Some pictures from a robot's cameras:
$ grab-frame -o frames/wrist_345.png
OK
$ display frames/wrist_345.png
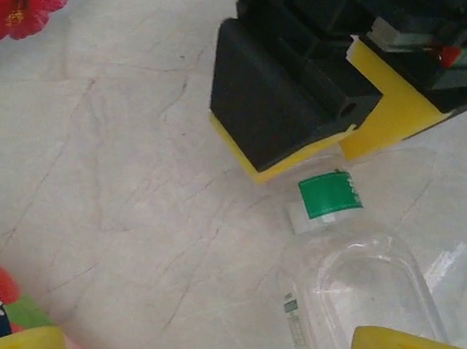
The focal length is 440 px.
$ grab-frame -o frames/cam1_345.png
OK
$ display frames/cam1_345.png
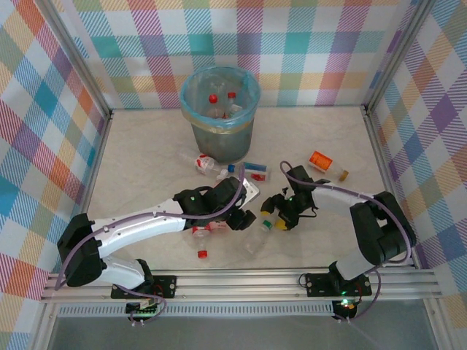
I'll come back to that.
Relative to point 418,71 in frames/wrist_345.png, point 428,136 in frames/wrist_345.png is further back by 101mm.
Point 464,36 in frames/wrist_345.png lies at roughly 142mm from the camera.
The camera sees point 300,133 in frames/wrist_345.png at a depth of 144mm.
